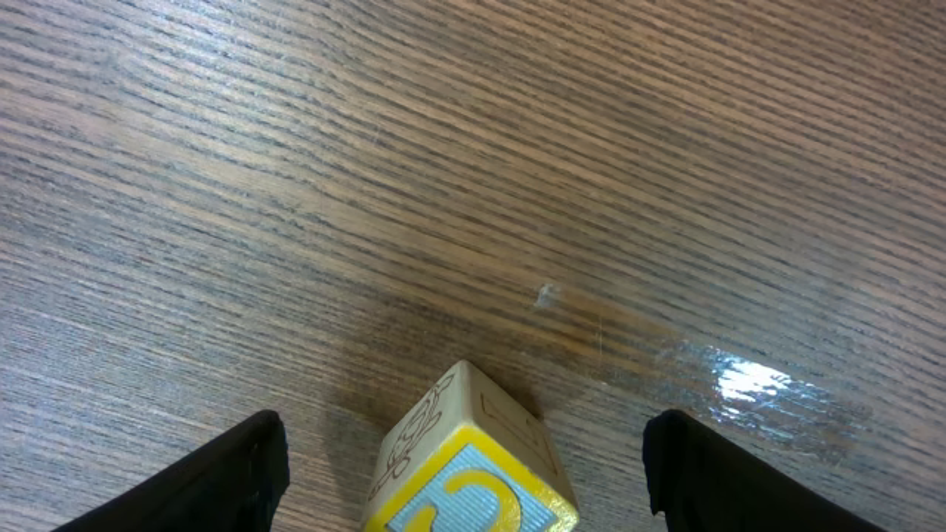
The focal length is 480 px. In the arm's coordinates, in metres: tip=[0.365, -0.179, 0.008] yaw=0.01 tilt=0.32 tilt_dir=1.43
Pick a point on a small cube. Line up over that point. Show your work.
Small cube: pixel (442, 442)
Where the gripper would land: (470, 437)
Gap right in the picture ≈ -0.005 m
Gap up in the picture ≈ 0.005 m
Picture right, in the arm's axes = (cos(yaw), sin(yaw)) = (cos(0.01), sin(0.01)) = (1.000, 0.010)
Picture up, in the arm's axes = (-sin(yaw), cos(yaw)) = (-0.010, 1.000)
Move = gap right × picture right + gap up × picture up = -0.005 × (1.000, 0.010) + 0.005 × (-0.010, 1.000) = (-0.005, 0.005) m
New position = tip + move = (0.365, -0.179) + (-0.005, 0.005) = (0.360, -0.174) m
Length of the move = √((-0.005)² + 0.005²) = 0.007 m
Lined up to begin with (within 0.02 m)? 0.007 < 0.02, so yes
